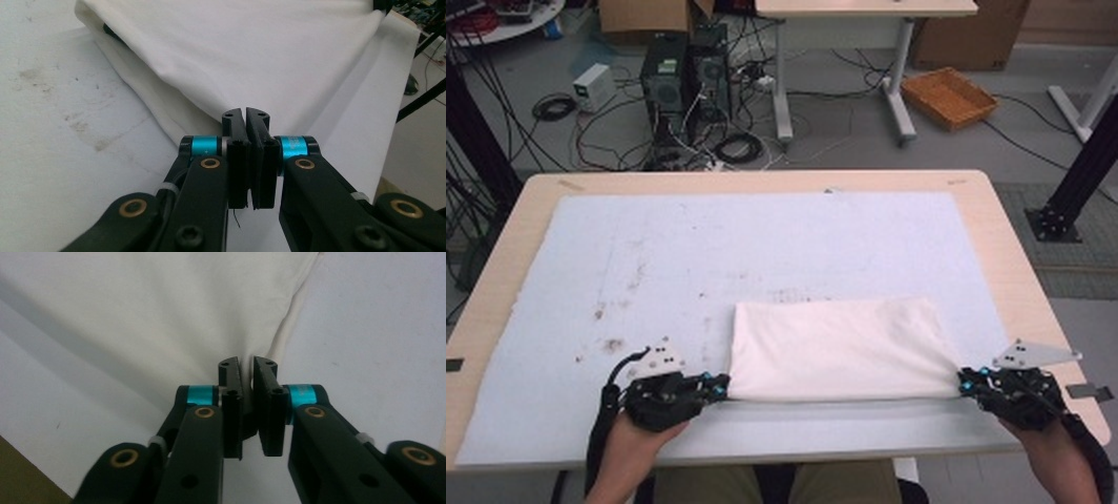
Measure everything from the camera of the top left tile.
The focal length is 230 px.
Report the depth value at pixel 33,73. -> 0.140 m
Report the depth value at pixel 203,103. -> 0.125 m
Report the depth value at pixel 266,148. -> 0.081 m
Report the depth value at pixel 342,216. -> 0.053 m
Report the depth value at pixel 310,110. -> 0.178 m
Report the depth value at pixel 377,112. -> 0.204 m
